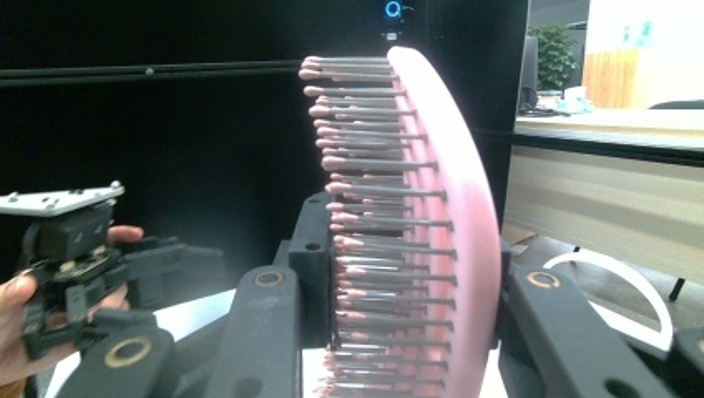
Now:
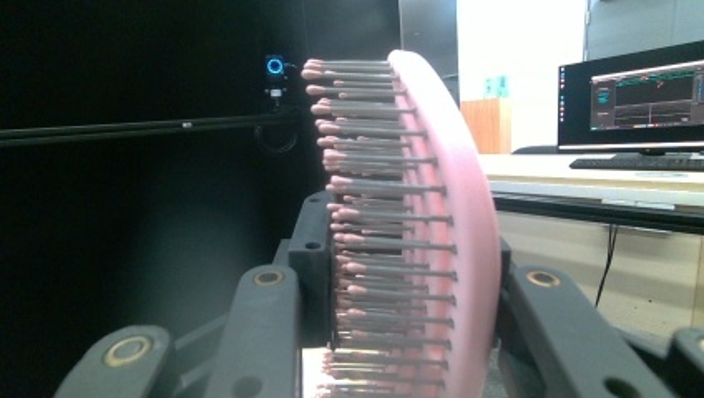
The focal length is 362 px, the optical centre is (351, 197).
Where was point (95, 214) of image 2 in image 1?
[237, 139]
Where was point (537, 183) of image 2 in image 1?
[675, 135]
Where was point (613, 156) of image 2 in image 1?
out of view
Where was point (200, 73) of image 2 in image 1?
[324, 16]
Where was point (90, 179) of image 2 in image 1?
[235, 109]
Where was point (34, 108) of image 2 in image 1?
[199, 45]
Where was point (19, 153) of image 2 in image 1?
[188, 83]
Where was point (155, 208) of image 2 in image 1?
[281, 138]
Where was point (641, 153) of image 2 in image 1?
out of view
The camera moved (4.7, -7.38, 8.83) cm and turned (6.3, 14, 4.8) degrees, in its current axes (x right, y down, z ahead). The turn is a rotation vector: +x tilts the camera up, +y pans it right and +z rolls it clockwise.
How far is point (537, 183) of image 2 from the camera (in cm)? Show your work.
Same point in image 1: (675, 135)
Lens distortion: small
Corrected for the turn = (675, 135) rotated by (-6.3, -14, -4.8) degrees = (536, 163)
Parallax in y = 163 - 183 = -20 px
Pixels from centre = 163 - 197 = -34 px
Depth = (focal length × move down - pixels from centre × move ahead) / parallax = (362 × (-7.38) - (-34) × 8.83) / (-20) = (-2671.56 - (-300.22)) / (-20) = -2371.34 / (-20) = 118.6 cm
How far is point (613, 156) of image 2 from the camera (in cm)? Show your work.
Same point in image 1: out of view, so can't triangulate
Estimated depth ≈ 136.3 cm
